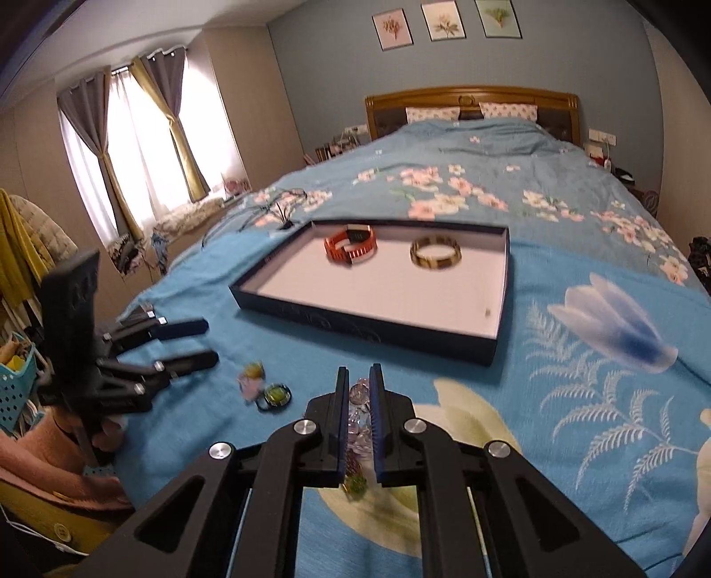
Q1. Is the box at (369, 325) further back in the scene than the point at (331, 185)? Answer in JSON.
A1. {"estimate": false}

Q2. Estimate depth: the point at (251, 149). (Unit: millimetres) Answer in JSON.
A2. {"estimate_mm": 2169}

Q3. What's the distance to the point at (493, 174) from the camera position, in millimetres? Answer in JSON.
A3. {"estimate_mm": 799}

